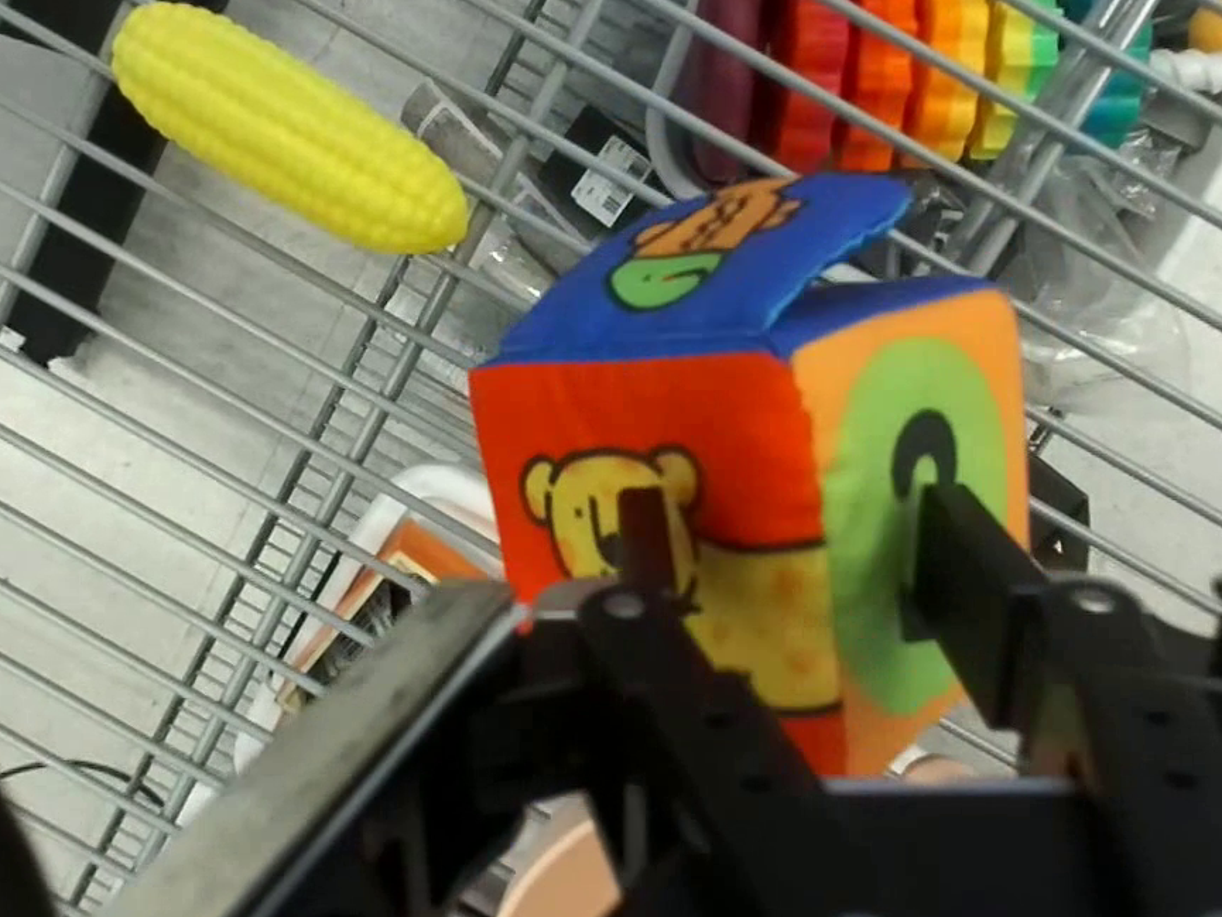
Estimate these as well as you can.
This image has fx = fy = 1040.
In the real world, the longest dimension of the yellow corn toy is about 8.9 centimeters.
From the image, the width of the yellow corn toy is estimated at 3.1 centimeters.
